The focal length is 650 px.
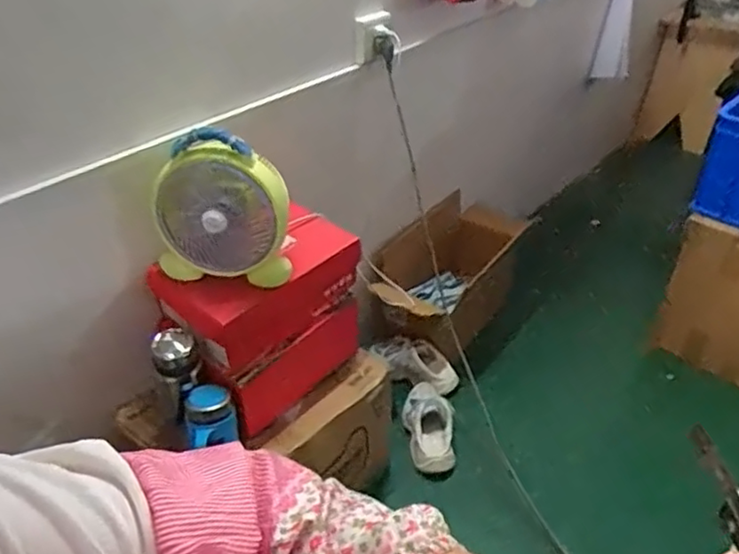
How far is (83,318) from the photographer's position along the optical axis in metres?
1.215

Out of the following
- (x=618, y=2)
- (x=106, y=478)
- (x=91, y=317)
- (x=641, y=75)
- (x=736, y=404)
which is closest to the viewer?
(x=106, y=478)

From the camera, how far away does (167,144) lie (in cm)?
102.8

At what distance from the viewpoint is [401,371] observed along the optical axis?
1.659 meters

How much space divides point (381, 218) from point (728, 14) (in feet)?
4.889

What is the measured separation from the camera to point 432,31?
1453mm

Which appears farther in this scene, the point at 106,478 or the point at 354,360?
the point at 354,360

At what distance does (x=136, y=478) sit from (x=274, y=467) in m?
0.084

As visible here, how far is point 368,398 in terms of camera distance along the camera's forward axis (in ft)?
4.109

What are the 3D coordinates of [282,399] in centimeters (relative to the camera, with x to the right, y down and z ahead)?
(-15.9, 22.5, 119.1)

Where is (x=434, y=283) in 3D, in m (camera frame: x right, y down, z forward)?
(0.179, 0.018, 1.783)

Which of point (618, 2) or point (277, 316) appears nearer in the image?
point (277, 316)

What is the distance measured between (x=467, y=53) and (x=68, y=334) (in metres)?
1.123

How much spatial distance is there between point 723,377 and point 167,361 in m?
1.324

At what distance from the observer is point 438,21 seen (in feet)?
4.686

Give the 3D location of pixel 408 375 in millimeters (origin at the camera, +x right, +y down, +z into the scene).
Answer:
(99, 253, 1662)

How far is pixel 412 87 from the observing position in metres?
1.636

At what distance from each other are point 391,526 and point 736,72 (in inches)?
83.49

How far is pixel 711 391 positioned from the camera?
1609 mm

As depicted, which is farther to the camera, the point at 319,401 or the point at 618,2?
the point at 618,2

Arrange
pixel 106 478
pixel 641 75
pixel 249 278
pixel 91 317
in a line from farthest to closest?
pixel 641 75 → pixel 91 317 → pixel 249 278 → pixel 106 478

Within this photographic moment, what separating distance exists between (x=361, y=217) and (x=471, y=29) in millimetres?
523

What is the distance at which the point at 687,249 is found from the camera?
1541 millimetres
